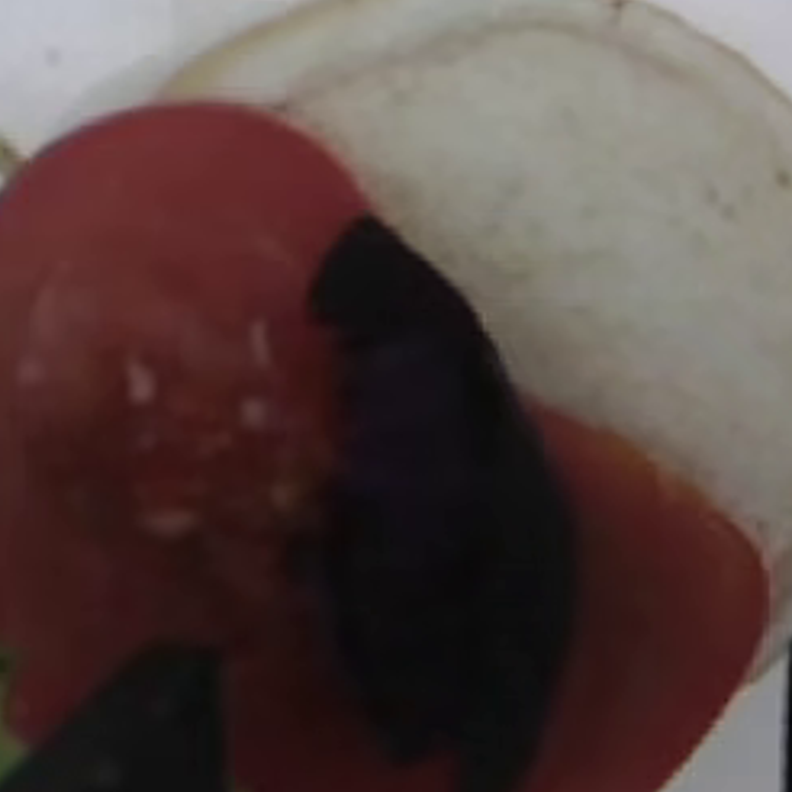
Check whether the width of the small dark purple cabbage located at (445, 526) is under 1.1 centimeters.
no
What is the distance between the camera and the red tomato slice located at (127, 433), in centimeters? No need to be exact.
Around 14 centimeters.
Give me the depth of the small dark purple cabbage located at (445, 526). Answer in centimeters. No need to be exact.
Roughly 14 centimeters.
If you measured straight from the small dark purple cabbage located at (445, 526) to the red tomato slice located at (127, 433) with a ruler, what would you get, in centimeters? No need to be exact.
Somewhere around 3 centimeters.
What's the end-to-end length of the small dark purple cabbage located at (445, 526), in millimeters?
I'd say 50 millimeters.
